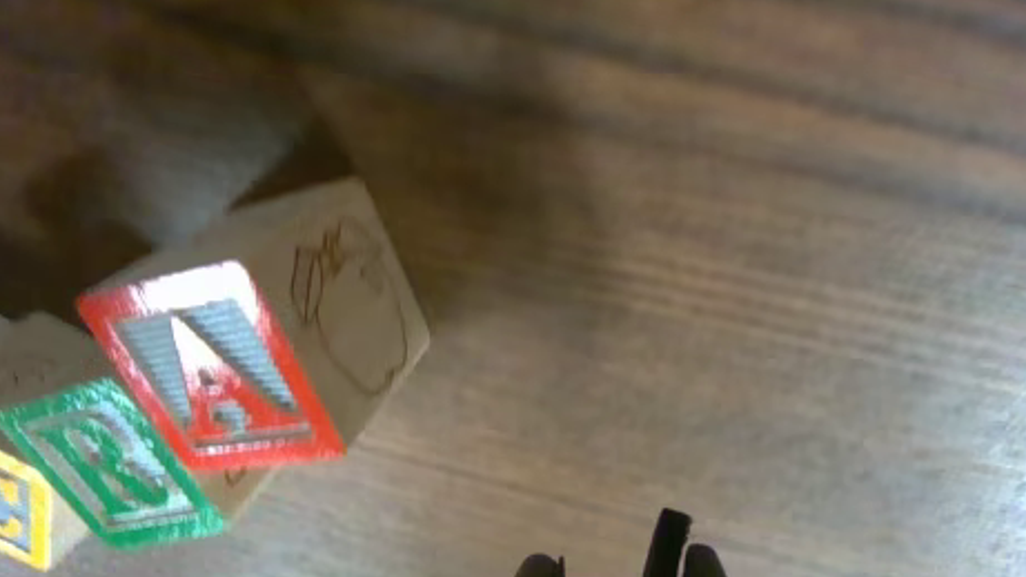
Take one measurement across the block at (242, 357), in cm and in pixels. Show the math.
Real span ~ 4.2 cm
Endpoints: (144, 409), (402, 273)
Span in the image = sqrt((402 - 144)**2 + (409 - 273)**2) = 292 px
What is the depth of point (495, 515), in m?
0.142
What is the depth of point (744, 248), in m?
0.103
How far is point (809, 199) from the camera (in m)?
0.098
